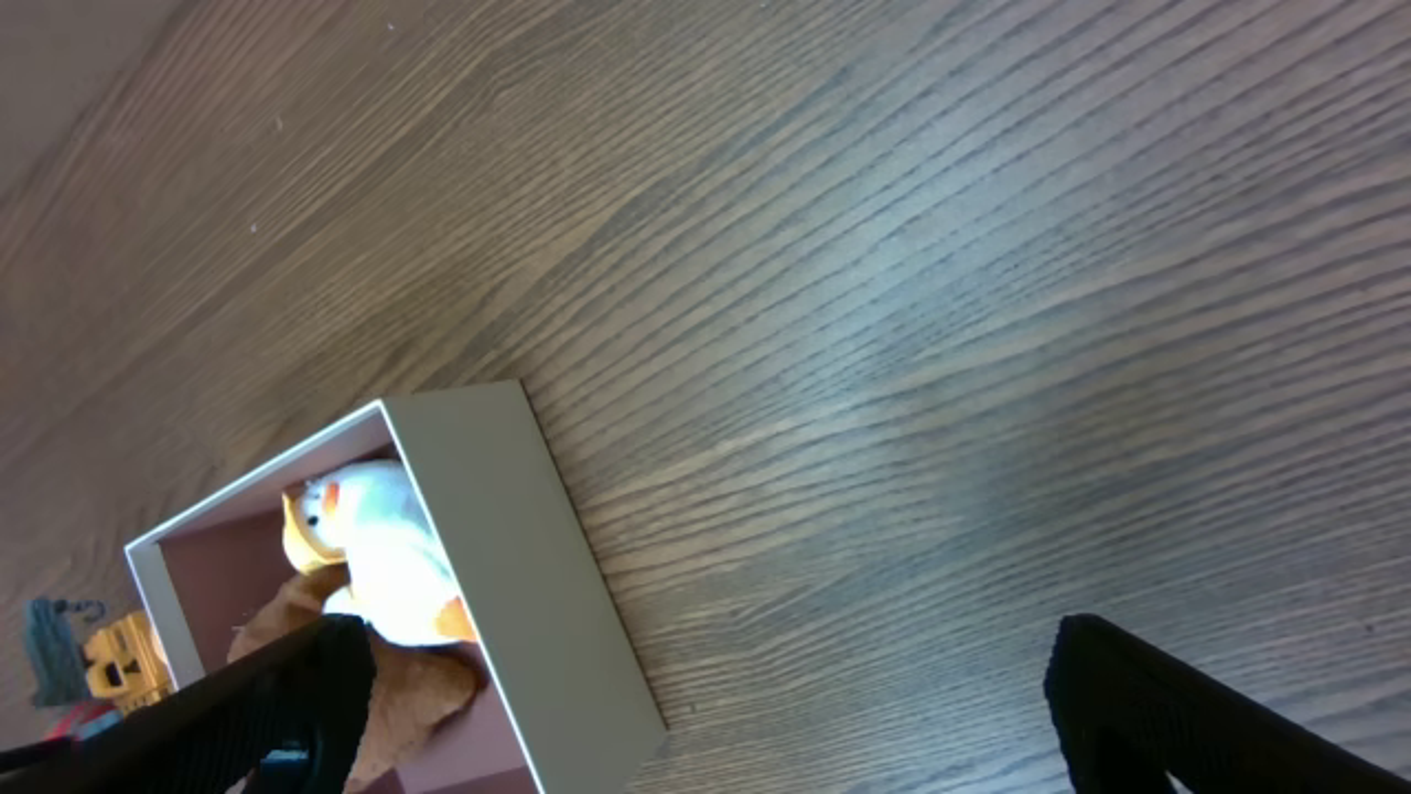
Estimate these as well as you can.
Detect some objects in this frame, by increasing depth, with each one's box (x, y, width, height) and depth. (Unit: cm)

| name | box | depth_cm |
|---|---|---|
| gray box | [126, 382, 540, 412] | 30.0 |
| white plush bird | [284, 461, 192, 185] | 32.7 |
| brown plush toy | [229, 565, 249, 227] | 35.6 |
| yellow toy | [84, 611, 88, 104] | 42.5 |

